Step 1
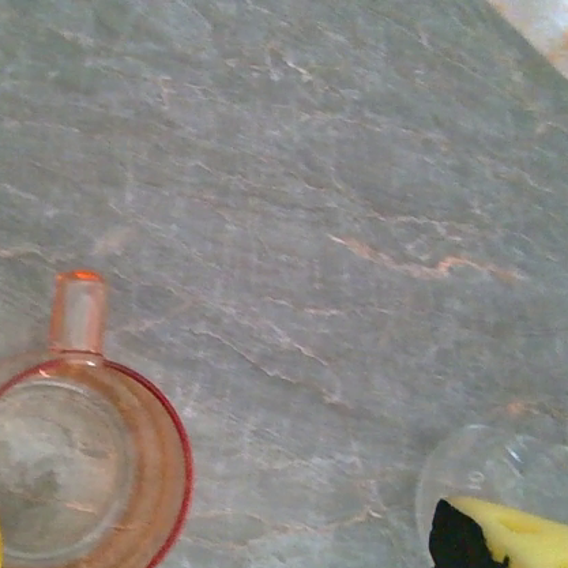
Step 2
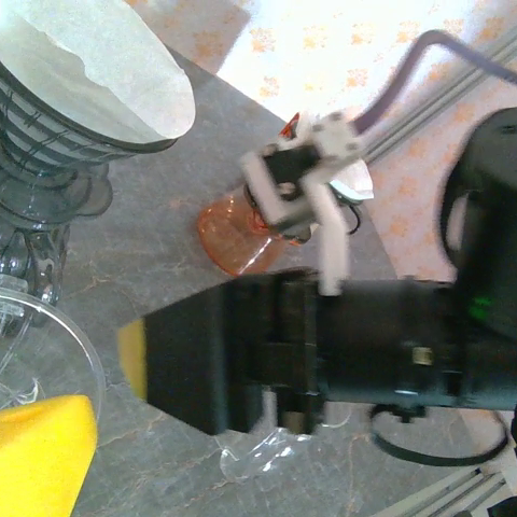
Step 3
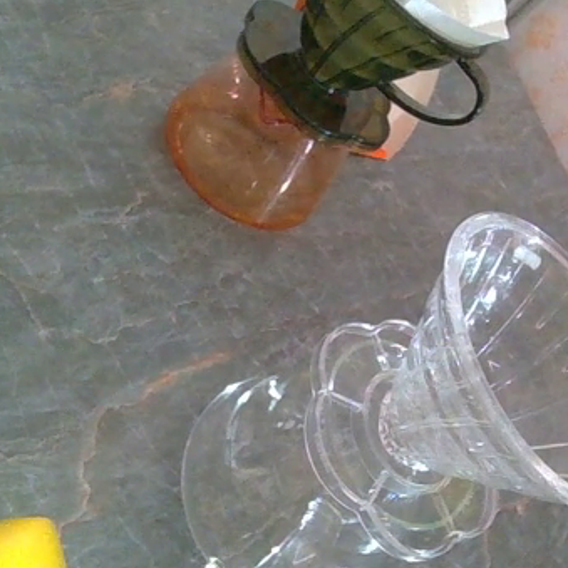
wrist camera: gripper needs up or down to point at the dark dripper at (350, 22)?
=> Up
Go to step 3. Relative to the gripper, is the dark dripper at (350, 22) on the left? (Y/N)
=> Y
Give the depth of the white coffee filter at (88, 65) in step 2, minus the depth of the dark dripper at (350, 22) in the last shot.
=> -0.100m
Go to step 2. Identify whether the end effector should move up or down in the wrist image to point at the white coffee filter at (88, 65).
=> Up
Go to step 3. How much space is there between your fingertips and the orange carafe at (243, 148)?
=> 0.283m
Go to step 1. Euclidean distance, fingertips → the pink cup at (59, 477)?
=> 0.170m
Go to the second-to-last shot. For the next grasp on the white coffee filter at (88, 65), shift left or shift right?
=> Left
